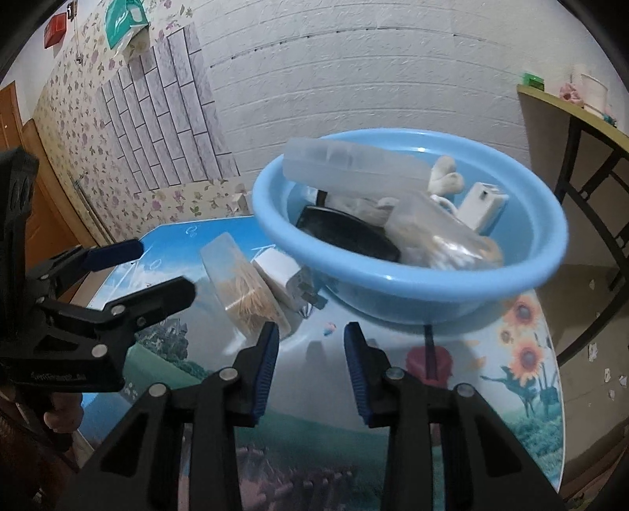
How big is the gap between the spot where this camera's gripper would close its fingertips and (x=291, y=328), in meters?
0.06

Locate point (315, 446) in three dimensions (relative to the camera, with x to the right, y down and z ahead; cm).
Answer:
(0.2, 11.1, 11.8)

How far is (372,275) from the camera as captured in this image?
3.54 inches

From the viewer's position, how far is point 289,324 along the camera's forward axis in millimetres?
175

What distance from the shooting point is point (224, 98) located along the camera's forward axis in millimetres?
558

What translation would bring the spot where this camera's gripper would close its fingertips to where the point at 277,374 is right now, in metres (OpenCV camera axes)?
(-0.026, 0.042, 0.031)

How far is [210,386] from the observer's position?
0.07m

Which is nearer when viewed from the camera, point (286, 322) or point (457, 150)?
point (286, 322)

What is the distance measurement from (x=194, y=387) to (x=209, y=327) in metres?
0.14

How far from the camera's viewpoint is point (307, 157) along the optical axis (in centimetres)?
13.1

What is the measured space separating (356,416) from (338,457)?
0.03m

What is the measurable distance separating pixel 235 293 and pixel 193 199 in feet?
2.94

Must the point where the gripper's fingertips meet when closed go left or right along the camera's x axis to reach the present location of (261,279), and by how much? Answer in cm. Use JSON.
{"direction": "left", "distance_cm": 3.3}

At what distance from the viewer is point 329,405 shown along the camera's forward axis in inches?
5.41

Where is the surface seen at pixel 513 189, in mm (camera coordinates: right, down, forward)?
(187, -70, 157)

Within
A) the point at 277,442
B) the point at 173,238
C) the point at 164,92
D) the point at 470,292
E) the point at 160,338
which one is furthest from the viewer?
the point at 164,92

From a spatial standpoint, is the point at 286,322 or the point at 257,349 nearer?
the point at 257,349

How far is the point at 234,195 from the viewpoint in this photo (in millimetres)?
822

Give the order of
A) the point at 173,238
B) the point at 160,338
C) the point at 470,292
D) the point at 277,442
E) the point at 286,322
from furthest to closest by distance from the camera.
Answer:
the point at 173,238
the point at 160,338
the point at 286,322
the point at 277,442
the point at 470,292

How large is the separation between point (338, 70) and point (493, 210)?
54.6 cm

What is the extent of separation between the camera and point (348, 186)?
129mm

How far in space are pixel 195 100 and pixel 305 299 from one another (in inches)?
29.67

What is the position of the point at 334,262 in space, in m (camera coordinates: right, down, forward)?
(0.009, -0.001, 0.098)

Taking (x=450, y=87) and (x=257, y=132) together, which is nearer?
(x=450, y=87)

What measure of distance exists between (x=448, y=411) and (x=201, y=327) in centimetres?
20.2

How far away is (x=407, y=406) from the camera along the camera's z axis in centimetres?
6.0

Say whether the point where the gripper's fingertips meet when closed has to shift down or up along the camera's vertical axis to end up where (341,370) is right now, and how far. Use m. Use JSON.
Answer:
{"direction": "down", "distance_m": 0.036}
